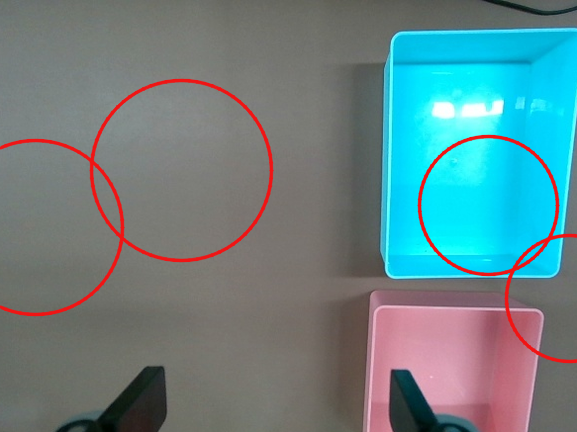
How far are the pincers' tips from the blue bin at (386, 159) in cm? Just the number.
43.6
